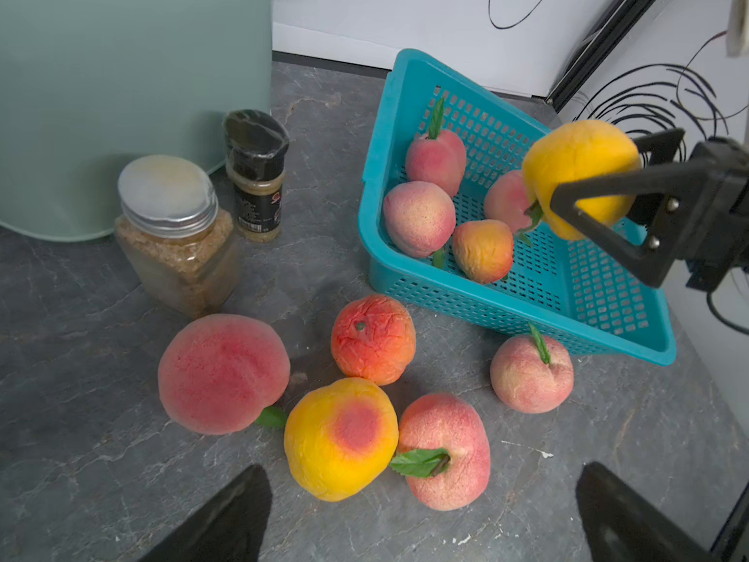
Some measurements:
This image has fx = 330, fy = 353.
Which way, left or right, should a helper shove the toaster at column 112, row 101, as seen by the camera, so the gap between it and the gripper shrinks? right
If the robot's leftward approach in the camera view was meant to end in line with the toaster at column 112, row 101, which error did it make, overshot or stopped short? stopped short
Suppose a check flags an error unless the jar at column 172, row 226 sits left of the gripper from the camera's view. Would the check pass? yes
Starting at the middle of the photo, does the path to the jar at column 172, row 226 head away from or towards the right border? away from
